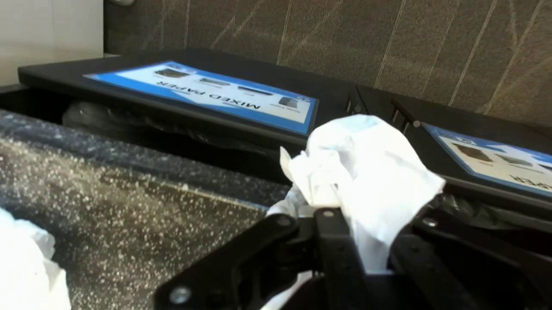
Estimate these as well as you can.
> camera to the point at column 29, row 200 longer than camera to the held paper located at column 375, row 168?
Yep.
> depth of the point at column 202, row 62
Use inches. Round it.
Roughly 26 inches from the viewpoint.
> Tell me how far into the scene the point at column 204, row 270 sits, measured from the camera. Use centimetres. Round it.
Somewhere near 9 centimetres.
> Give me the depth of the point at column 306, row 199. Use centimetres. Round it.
Approximately 15 centimetres.
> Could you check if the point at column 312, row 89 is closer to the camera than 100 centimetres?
Yep.
